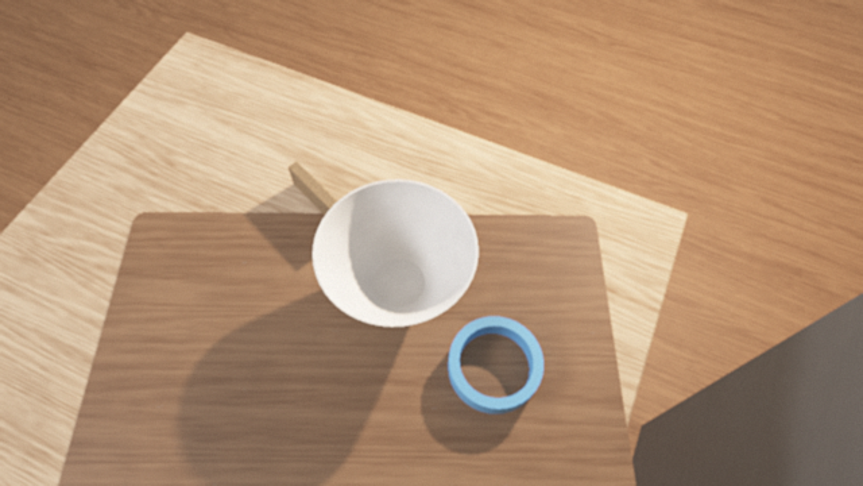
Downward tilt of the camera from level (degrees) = 62
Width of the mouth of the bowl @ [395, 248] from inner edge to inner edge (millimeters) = 162
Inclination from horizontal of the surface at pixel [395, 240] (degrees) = 56
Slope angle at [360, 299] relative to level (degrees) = 57
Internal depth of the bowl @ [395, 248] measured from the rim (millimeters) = 84
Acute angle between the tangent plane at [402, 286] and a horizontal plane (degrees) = 0
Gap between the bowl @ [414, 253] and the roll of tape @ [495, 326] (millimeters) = 39
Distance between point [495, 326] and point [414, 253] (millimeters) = 126
